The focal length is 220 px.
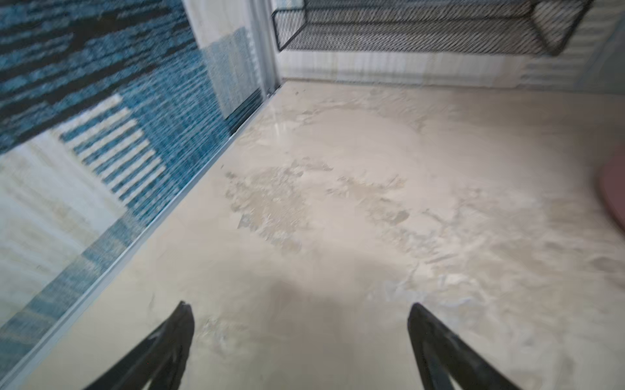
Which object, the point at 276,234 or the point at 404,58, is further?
the point at 404,58

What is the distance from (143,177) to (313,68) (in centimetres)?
34.9

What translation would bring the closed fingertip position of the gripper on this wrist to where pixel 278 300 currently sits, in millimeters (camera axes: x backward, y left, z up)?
(-83, 17, -34)

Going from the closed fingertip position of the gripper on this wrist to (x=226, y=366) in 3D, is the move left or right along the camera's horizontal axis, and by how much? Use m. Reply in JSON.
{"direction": "left", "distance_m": 0.051}

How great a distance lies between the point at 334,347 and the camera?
0.500ft

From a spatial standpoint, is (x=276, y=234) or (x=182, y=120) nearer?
(x=276, y=234)

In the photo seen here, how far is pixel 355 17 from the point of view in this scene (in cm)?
36.0

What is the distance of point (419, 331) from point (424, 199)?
0.157 meters

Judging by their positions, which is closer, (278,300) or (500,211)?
(278,300)

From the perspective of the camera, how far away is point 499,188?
22.3 centimetres

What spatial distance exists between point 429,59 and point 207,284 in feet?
1.438

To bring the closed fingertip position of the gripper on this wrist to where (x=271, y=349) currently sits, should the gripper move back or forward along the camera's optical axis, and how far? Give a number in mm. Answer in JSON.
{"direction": "forward", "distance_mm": 62}

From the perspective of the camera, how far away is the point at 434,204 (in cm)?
21.9

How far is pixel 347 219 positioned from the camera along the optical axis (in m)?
0.221

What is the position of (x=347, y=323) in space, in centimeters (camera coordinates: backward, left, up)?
(-16.1, -3.4, -9.3)

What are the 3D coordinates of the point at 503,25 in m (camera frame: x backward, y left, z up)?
(-0.297, -0.276, 0.207)

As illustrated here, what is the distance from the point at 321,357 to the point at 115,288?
19.6 centimetres

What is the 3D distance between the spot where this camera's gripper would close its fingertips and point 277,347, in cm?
8.5

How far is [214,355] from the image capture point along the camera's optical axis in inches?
6.21

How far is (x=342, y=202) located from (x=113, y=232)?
26.4cm

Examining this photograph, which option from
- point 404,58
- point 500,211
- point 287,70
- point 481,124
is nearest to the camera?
point 500,211

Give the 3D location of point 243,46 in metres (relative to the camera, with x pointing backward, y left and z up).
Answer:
(-0.397, 0.105, 0.240)

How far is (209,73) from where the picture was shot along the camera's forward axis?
0.339 metres

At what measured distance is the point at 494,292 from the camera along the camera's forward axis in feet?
0.534

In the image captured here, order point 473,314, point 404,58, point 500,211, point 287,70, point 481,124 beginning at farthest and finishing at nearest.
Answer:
point 287,70
point 404,58
point 481,124
point 500,211
point 473,314

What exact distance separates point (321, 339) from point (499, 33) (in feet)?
1.378

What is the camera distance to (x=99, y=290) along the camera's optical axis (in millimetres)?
206
